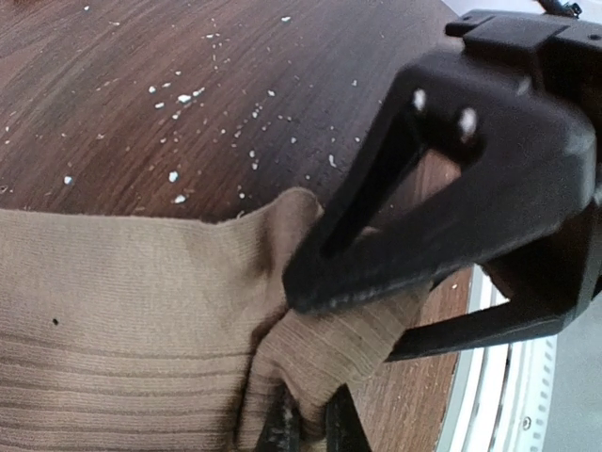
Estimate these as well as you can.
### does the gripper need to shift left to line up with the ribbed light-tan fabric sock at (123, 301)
yes

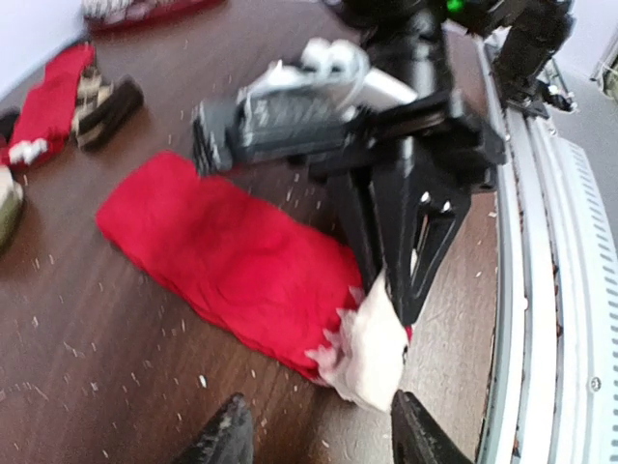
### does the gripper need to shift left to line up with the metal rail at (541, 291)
no

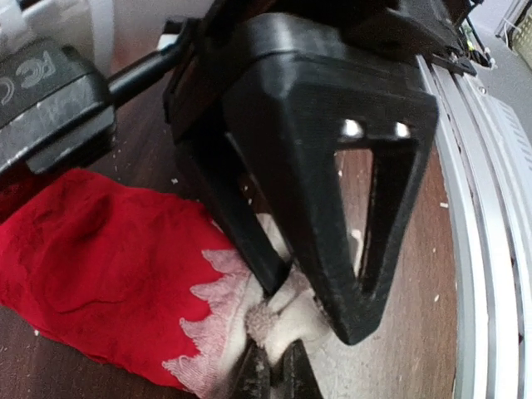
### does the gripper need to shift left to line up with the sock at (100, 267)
yes

